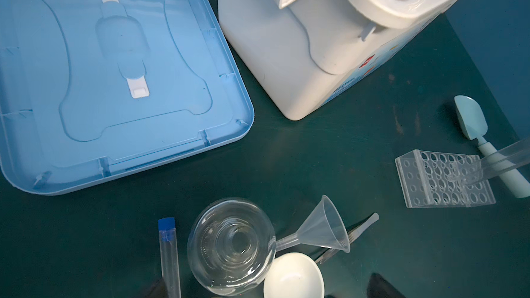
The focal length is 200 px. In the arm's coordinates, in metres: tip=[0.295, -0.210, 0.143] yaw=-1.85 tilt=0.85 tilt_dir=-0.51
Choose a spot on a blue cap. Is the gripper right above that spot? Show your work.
Blue cap: at (165, 222)
Going straight down, the gripper lands at: (239, 264)
Offset right in the picture ≈ -0.069 m
Offset up in the picture ≈ 0.033 m
Picture right, in the arm's axes = (cos(yaw), sin(yaw)) = (cos(-1.85), sin(-1.85)) = (-0.276, -0.961)
Picture up, in the arm's axes = (-sin(yaw), cos(yaw)) = (0.961, -0.276)
Move = offset right × picture right + offset up × picture up = -0.069 × (-0.276, -0.961) + 0.033 × (0.961, -0.276) = (0.051, 0.057) m
Target = tip + move = (0.295, -0.210) + (0.051, 0.057) = (0.346, -0.153) m
Length of the move = √(0.051² + 0.057²) = 0.076 m
Lined up (within 0.02 m)? 0.076 ≥ 0.02, so no
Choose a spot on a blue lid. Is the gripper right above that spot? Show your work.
Blue lid: at (115, 88)
Going straight down, the gripper lands at: (239, 264)
Offset right in the picture ≈ -0.142 m
Offset up in the picture ≈ 0.169 m
Picture right, in the arm's axes = (cos(yaw), sin(yaw)) = (cos(-1.85), sin(-1.85)) = (-0.276, -0.961)
Picture up, in the arm's axes = (-sin(yaw), cos(yaw)) = (0.961, -0.276)
Move = offset right × picture right + offset up × picture up = -0.142 × (-0.276, -0.961) + 0.169 × (0.961, -0.276) = (0.202, 0.090) m
Target = tip + move = (0.295, -0.210) + (0.202, 0.090) = (0.497, -0.120) m
Length of the move = √(0.202² + 0.090²) = 0.221 m
Lined up (within 0.02 m)? 0.221 ≥ 0.02, so no
